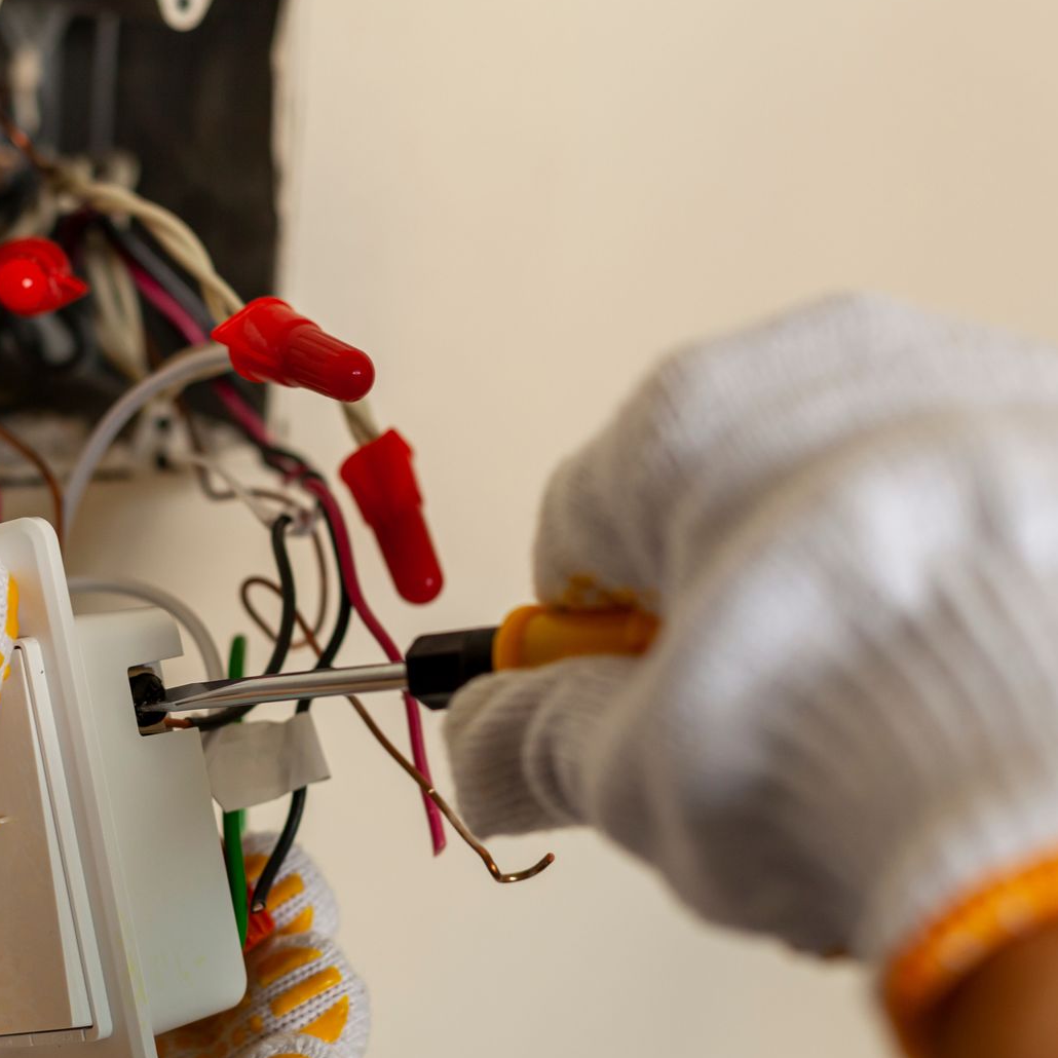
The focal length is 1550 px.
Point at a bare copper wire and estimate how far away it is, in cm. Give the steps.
Pixel: (416, 772)
Edge pixels: (242, 588), (519, 879)
Size in the image = sqrt((519 - 242)^2 + (879 - 588)^2) = 402 px
Physical size: about 7.7 cm
Depth = focal length * physical size / size in the image = 1550 * 7.7 / 402 = 29.7 cm
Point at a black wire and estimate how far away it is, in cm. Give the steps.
Pixel: (298, 794)
Edge pixels: (262, 905), (322, 502)
Size in the image = sqrt((322 - 262)^2 + (905 - 502)^2) = 407 px
Physical size: about 8.8 cm
Depth = focal length * physical size / size in the image = 1550 * 8.8 / 407 = 33.5 cm
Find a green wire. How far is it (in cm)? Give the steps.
Pixel: (234, 824)
Edge pixels: (238, 635), (238, 942)
Size in the image = 942 - 635 = 307 px
Physical size: about 6.6 cm
Depth = focal length * physical size / size in the image = 1550 * 6.6 / 307 = 33.3 cm
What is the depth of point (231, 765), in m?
0.320
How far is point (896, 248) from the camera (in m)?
0.405
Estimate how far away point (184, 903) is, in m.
0.306
